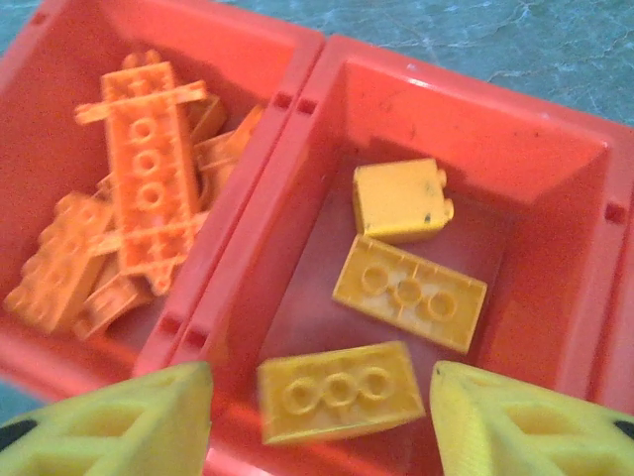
Input: If the arm must grab whichever item is horizontally nearer the right edge of the image, which does it take, the yellow-orange lego at (60, 275) or the yellow lego at (394, 287)?
Output: The yellow lego.
Input: To bring the yellow lego at (394, 287) into the middle of the view after focusing on the yellow-orange lego at (60, 275), should I tell the operator to pan right or left?
Output: Right.
Input: Which way should the orange clip-ended brick at (153, 174) be pushed to move it toward the middle of the photo, right or left?
Output: Right.
